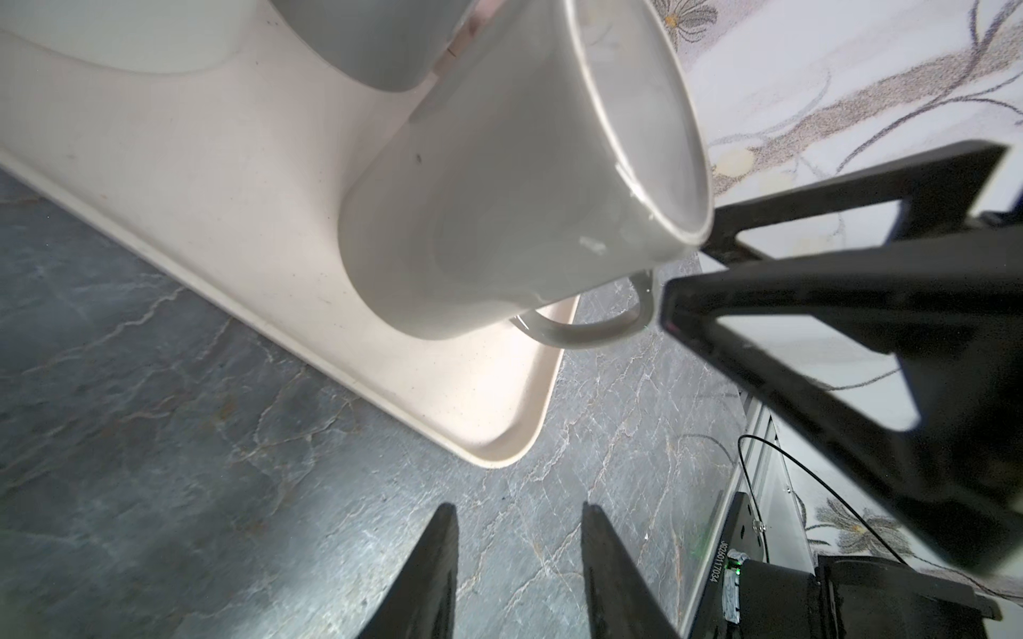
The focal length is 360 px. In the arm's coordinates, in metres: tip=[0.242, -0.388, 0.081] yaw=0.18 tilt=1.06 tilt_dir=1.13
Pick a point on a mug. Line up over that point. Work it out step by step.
Mug: at (534, 189)
Where the gripper would land: (397, 494)
Gap right in the image ≈ -0.028 m, after correcting for the viewing angle (in raw pixels, the point is right of the landing spot)
Gap up in the image ≈ 0.065 m
Image right, in the arm's axes = (cos(yaw), sin(yaw)) = (cos(0.18), sin(0.18)) = (0.984, 0.179)
Image up, in the arm's axes = (-sin(yaw), cos(yaw)) = (-0.179, 0.984)
Move = gap right · image right + gap up · image up = -0.028 · (0.984, 0.179) + 0.065 · (-0.179, 0.984) = (-0.039, 0.059) m
Target = tip + move = (0.242, -0.388) + (-0.039, 0.059) = (0.203, -0.329) m
Distance to move = √((-0.039)² + 0.059²) = 0.071 m
Already lined up (within 0.02 m)? 0.071 ≥ 0.02, so no
